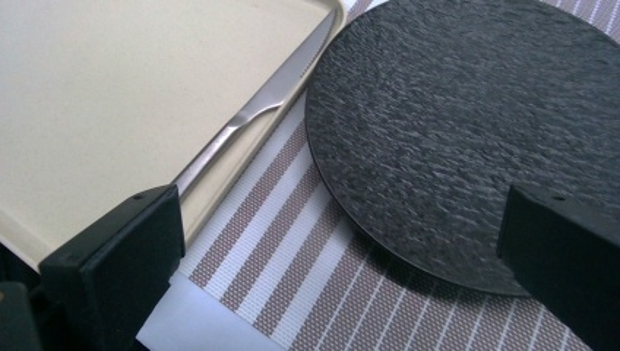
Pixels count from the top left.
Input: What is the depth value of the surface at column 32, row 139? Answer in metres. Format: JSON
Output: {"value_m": 0.222}
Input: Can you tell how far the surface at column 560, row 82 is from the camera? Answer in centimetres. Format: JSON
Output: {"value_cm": 20.2}
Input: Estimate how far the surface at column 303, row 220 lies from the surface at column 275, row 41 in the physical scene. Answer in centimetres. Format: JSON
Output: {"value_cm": 14.5}
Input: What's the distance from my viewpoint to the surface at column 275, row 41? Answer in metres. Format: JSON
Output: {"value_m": 0.247}
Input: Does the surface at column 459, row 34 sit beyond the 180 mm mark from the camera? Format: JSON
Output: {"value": true}
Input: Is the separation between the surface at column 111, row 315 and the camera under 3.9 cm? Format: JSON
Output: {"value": false}
